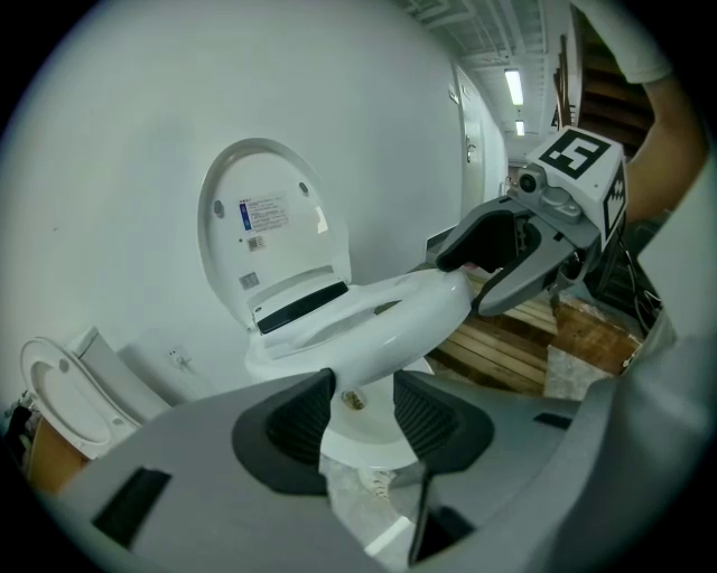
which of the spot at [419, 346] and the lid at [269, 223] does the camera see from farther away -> The lid at [269, 223] lies farther out.
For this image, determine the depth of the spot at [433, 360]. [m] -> 0.785 m or so.
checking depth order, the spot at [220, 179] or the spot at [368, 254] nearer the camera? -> The closer one is the spot at [220, 179].
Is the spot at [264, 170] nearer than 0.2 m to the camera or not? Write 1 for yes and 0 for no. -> 0
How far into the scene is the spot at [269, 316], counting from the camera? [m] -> Estimated at 0.439 m.
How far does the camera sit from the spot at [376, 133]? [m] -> Looks like 0.662 m.
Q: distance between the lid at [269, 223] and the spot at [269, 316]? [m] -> Close to 0.272 m.
